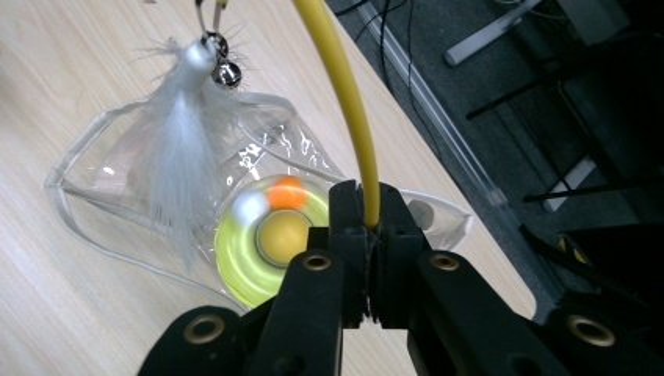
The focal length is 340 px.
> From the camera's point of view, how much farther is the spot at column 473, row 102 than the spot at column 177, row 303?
The spot at column 473, row 102 is 104 cm farther back.
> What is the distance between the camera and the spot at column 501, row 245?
I'd estimate 135 cm.
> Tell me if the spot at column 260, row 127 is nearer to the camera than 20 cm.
No
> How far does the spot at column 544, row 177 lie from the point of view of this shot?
It's 148 cm away.
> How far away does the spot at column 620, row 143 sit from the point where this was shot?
103 cm.
